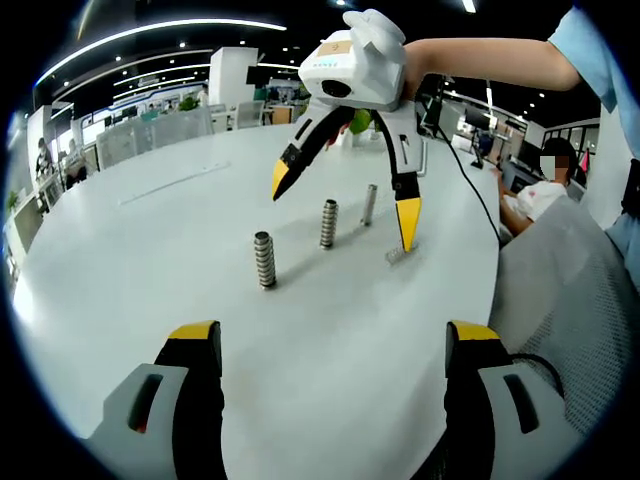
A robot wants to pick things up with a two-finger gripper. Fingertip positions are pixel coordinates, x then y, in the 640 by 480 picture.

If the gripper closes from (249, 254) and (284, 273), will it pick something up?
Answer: Yes

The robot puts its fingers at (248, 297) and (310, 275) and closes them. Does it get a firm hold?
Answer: No

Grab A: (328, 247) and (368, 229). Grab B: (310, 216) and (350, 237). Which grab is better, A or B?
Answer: B

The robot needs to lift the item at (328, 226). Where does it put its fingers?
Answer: [[311, 225], [345, 228]]

